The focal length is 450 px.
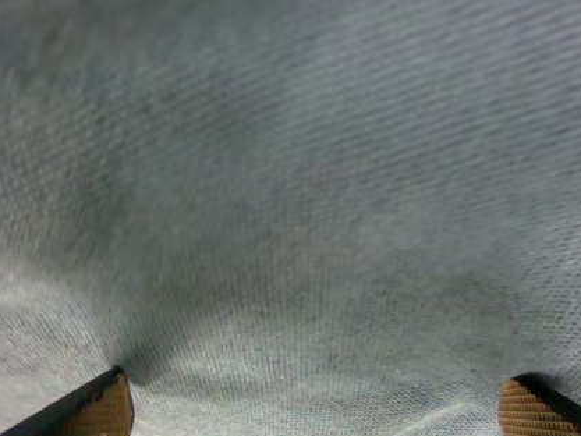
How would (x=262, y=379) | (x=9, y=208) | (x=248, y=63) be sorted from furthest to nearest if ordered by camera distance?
1. (x=262, y=379)
2. (x=9, y=208)
3. (x=248, y=63)

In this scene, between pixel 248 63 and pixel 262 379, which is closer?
pixel 248 63

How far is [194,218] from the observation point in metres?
0.067

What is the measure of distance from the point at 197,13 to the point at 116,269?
4.7 cm

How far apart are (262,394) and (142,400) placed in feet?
0.102

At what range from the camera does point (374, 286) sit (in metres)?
0.073

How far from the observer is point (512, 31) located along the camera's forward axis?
0.145 feet

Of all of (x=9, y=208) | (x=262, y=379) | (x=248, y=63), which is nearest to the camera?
(x=248, y=63)

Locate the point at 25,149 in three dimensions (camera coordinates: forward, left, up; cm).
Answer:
(6.2, 3.5, 0.9)

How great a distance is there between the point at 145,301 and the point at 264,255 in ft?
0.088

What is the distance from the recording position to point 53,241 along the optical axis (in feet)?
0.245

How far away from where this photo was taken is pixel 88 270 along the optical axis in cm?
7.9

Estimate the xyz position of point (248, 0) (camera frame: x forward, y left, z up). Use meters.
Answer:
(0.046, 0.004, 0.022)

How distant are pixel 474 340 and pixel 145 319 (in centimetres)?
6.2

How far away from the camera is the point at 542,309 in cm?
7.2

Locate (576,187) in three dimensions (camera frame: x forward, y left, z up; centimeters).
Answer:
(5.5, -3.7, 0.4)

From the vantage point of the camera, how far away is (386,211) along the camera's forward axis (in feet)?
0.202

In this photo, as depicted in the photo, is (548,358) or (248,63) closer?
(248,63)

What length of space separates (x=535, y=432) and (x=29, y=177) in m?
0.093

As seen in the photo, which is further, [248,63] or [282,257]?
[282,257]

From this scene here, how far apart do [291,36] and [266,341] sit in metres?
0.060

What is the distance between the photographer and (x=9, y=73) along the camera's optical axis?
0.180 ft

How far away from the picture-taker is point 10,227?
74 mm
